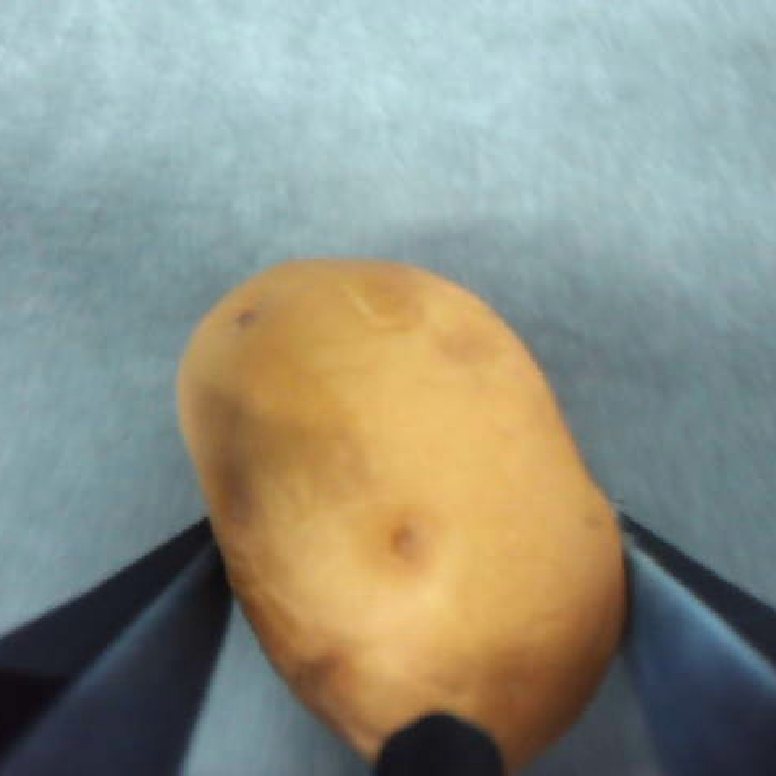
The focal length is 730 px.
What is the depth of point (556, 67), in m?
0.18
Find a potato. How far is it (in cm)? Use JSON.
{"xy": [414, 526], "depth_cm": 8.7}
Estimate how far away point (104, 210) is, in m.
0.17
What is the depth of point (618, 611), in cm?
10.2
